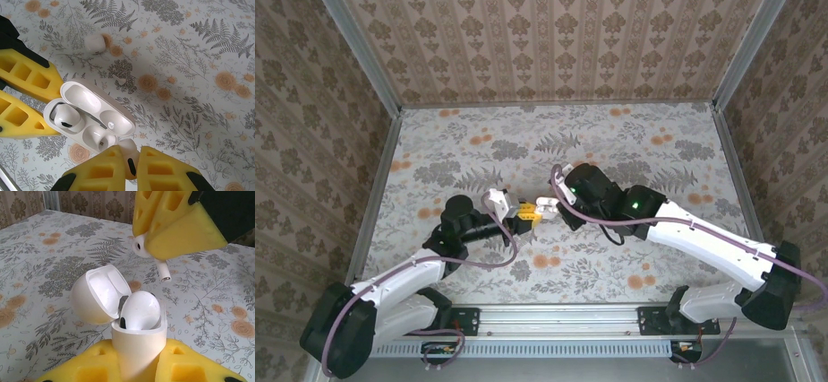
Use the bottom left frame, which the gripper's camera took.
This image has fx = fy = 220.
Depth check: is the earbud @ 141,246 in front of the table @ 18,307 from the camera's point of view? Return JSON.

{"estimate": true}

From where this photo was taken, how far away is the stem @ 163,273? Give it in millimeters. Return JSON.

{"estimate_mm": 139}

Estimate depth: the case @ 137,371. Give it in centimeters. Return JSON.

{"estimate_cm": 8.0}

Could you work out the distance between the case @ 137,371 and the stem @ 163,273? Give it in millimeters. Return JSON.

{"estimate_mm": 73}

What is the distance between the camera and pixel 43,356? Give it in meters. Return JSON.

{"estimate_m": 0.314}

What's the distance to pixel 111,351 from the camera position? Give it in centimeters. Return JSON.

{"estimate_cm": 8.0}

